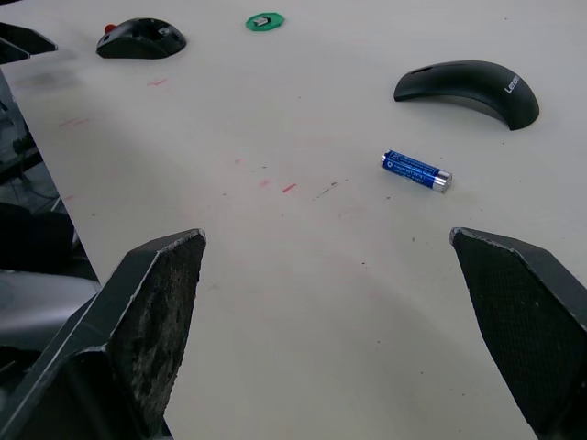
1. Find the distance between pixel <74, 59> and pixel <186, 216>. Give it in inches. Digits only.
14.2
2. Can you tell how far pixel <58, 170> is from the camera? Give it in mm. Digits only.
308
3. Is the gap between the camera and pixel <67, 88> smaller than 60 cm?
yes
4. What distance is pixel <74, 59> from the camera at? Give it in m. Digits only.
0.458
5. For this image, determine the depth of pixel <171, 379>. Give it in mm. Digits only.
74
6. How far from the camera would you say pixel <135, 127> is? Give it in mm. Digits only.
333
